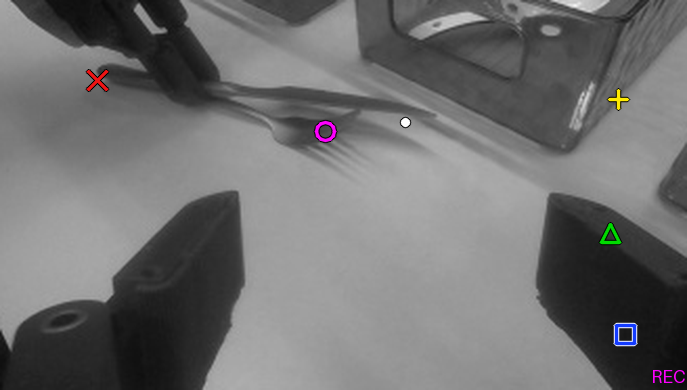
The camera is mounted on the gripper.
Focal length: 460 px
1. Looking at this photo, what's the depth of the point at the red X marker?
31.4 centimeters
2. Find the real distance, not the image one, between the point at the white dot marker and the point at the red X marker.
21.6 centimeters
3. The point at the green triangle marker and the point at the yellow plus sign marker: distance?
21.7 centimeters
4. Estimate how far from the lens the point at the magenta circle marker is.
26.0 centimeters
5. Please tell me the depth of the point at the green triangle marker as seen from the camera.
7.9 centimeters
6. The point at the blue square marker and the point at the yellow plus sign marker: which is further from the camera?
the point at the yellow plus sign marker
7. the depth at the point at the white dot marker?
26.0 centimeters
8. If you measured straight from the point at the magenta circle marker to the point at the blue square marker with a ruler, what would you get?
20.2 centimeters
